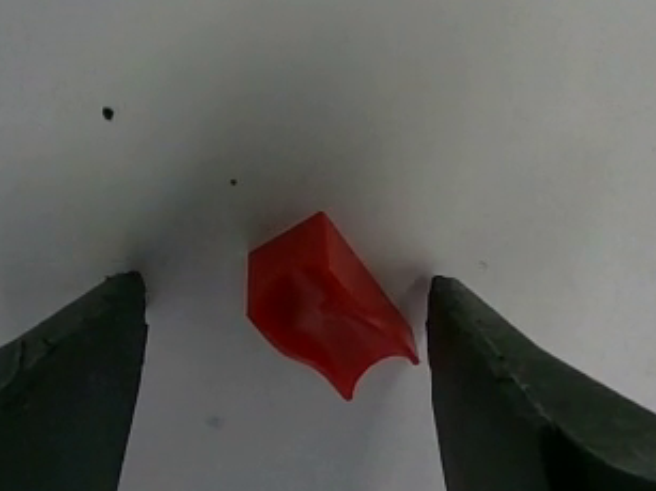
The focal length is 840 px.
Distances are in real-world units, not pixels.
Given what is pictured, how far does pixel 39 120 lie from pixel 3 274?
1.21 inches

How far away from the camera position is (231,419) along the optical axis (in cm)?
16.6

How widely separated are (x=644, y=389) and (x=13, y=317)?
0.121 meters

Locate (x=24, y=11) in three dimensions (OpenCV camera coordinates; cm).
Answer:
(-4.6, -3.5, 12.4)

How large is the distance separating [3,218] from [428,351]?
3.01 inches

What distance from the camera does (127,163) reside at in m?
0.138

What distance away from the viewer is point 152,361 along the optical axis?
15.9 cm

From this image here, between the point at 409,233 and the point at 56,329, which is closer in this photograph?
the point at 56,329

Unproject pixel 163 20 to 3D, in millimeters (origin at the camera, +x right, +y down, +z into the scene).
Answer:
(-25, -34, 126)

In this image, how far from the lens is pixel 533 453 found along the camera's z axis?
0.078 meters

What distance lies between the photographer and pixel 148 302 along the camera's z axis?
15.2 cm

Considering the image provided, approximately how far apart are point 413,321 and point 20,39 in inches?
3.28

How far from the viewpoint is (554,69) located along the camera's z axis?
13.3 cm

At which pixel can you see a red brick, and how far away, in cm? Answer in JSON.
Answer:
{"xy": [325, 302], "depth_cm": 13.6}

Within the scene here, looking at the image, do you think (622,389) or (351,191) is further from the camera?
(622,389)

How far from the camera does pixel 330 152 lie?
0.139 metres

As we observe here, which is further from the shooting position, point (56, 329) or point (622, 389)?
point (622, 389)

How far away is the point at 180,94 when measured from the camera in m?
0.132
